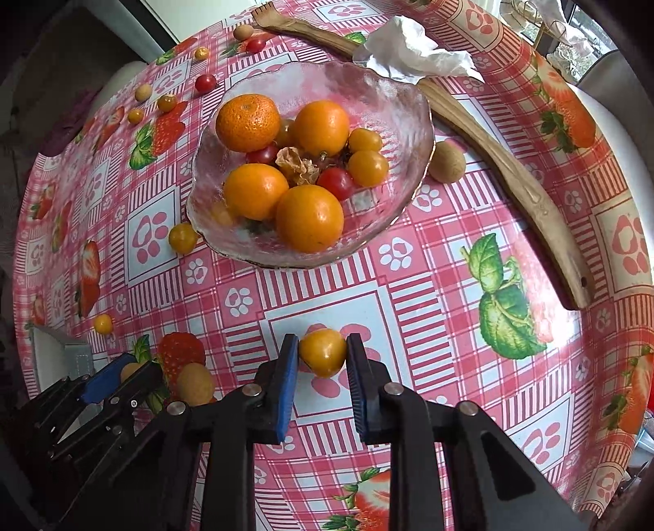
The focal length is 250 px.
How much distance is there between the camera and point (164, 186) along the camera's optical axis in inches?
7.10

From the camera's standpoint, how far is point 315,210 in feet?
0.371

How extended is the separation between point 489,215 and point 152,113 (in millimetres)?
364

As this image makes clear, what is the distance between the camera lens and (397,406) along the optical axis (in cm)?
6.7

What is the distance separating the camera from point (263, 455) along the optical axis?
0.137m

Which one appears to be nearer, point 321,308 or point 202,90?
point 321,308

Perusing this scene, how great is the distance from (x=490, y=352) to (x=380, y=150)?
136 millimetres

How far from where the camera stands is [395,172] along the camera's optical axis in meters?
0.131

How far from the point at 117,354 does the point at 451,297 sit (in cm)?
27.6

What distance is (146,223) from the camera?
0.586 feet

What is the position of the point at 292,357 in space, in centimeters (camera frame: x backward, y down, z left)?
(-9.9, 3.2, 1.1)

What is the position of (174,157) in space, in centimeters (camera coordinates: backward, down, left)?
(-18.3, -11.1, 13.4)

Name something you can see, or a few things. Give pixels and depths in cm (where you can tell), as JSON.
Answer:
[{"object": "glass bowl", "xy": [380, 98]}, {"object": "long wooden back-scratcher", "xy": [515, 180], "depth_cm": 11.9}, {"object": "longan", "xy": [446, 160], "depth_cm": 11.7}, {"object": "yellow-orange cherry tomato", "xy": [323, 352], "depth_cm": 11.4}, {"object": "dried papery husk", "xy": [296, 166], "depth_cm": 12.6}]

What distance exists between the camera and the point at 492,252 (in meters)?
0.126

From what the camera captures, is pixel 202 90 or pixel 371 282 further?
pixel 202 90

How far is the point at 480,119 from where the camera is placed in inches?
5.37

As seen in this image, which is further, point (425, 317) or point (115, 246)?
point (115, 246)

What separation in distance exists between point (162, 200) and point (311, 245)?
6.05 inches
